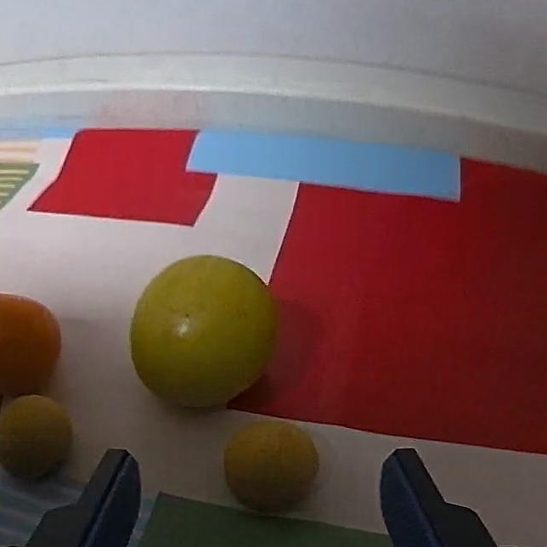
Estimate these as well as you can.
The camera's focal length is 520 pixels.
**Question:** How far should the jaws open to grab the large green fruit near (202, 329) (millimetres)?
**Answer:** 47 millimetres

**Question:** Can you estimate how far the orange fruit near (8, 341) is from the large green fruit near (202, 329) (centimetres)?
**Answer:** 6.9 centimetres

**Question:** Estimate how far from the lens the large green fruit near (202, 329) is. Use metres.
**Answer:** 0.155 metres

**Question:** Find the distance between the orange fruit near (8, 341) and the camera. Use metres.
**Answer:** 0.163 metres

